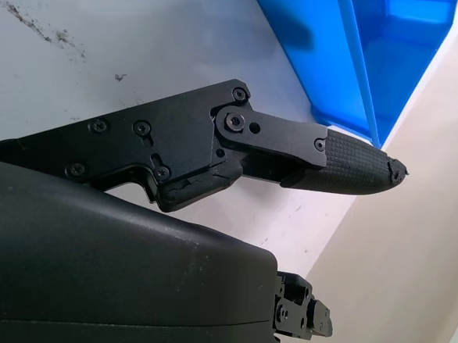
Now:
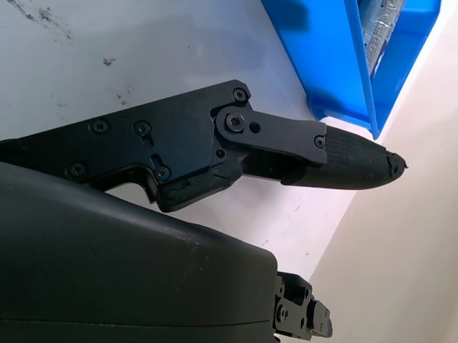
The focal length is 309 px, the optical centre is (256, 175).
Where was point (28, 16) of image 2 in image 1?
[46, 38]
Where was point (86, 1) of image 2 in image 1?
[100, 22]
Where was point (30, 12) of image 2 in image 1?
[48, 35]
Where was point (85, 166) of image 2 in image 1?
on the gripper
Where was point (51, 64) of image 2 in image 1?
[66, 81]
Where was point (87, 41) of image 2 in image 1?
[100, 58]
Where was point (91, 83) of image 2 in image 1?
[102, 98]
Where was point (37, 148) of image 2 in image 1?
on the gripper
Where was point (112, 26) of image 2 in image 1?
[124, 44]
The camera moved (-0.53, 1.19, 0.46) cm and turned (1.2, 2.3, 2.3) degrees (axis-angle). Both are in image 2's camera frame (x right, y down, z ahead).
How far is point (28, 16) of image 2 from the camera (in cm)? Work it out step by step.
In image 1: (46, 38)
Lens distortion: small
Without the rotation = (46, 38) rotated by (-1.2, -2.3, -2.3) degrees = (24, 51)
Disparity in y = 51 - 16 = 35 px
Pixels from centre = 51 - 175 = -124 px
Depth = (focal length * move down - pixels from centre * move ahead) / disparity = (309 * 1.19 - (-124) * 0.46) / 35 = (367.71 - (-57.04)) / 35 = 424.75 / 35 = 12.1 cm
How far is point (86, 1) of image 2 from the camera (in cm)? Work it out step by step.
In image 1: (100, 22)
Lens distortion: small
Without the rotation = (100, 22) rotated by (-1.2, -2.3, -2.3) degrees = (80, 33)
Disparity in y = 33 - 1 = 32 px
Pixels from centre = 33 - 175 = -142 px
Depth = (focal length * move down - pixels from centre * move ahead) / disparity = (309 * 1.19 - (-142) * 0.46) / 32 = (367.71 - (-65.32)) / 32 = 433.03 / 32 = 13.5 cm
